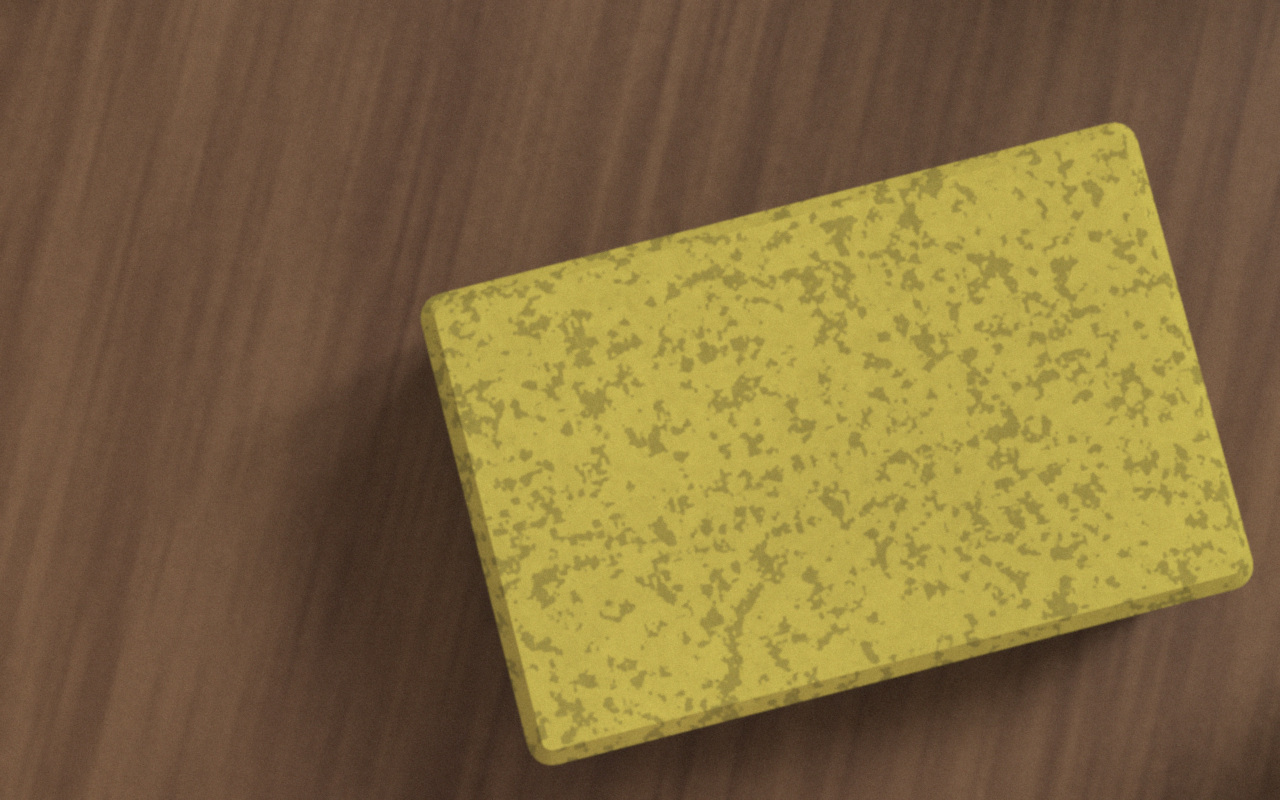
Is the sponge at (834, 443) less than 30 in from the camera?
(a) Yes
(b) No

a

Pixel (377, 550) is how far from the camera?
(a) 6.6 in
(b) 3.0 in
(c) 1.4 in
(d) 14.4 in

d

Give the depth of pixel (1106, 190) relative to the camera.
(a) 13.1 in
(b) 28.2 in

a

dist the sponge at (834, 443) to pixel (377, 550)?
(a) 2.9 in
(b) 1.3 in

a

Range to pixel (1266, 675)?
(a) 5.3 in
(b) 14.4 in
(c) 8.7 in
(d) 3.2 in

b

